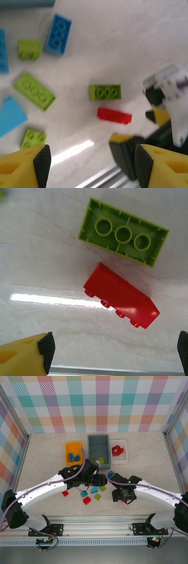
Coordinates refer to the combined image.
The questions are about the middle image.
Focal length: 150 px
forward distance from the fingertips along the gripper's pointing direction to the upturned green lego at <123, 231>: 0.06 meters
